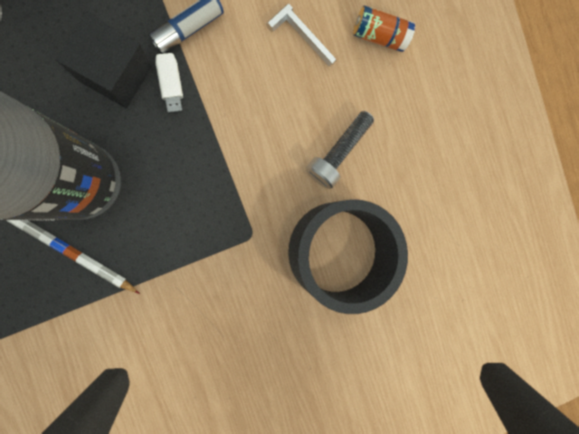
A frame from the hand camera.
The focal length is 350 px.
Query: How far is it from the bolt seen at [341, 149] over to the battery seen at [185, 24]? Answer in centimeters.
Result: about 16.6cm
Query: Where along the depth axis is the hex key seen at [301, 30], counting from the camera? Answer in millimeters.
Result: about 322mm
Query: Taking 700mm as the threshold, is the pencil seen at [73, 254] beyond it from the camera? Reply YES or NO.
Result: NO
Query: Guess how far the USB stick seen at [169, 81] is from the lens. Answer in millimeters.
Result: about 298mm
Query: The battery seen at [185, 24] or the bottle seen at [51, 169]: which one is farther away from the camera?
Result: the battery
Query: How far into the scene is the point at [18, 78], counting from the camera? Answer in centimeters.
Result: about 28.8cm
